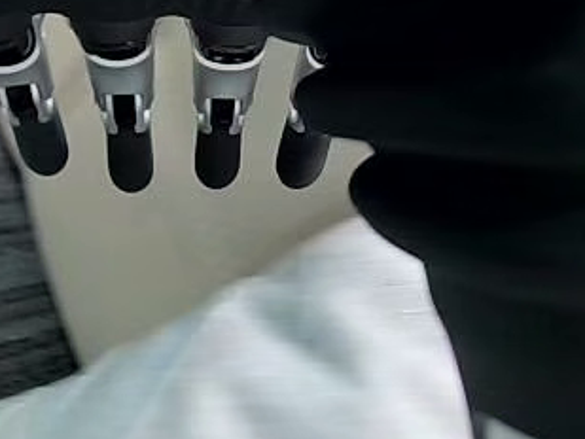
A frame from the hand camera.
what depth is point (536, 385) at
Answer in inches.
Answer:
Roughly 3 in from the viewpoint.
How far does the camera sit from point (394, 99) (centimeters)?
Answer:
Roughly 6 cm from the viewpoint.
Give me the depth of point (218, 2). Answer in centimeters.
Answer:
Approximately 9 cm.
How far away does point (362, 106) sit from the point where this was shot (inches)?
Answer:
3 in.
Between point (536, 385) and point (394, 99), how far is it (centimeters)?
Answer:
4 cm
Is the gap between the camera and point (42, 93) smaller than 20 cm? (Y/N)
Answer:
Y.
